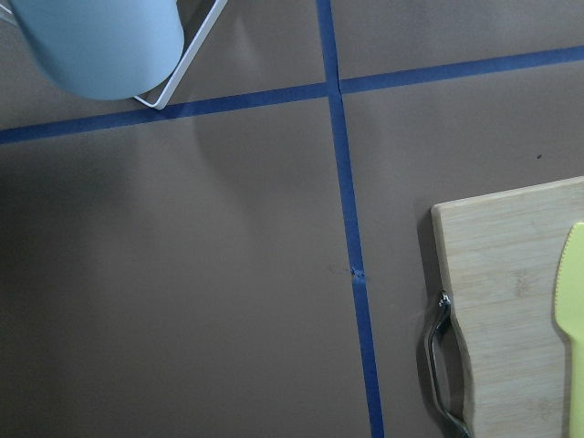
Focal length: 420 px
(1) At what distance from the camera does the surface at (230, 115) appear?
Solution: About 11.5 inches.
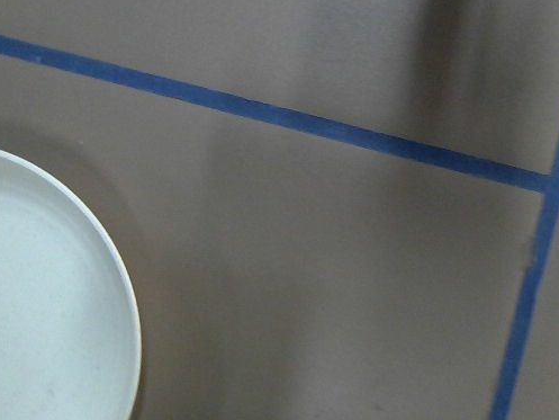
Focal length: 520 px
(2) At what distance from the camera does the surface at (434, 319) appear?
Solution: About 11.0 inches.
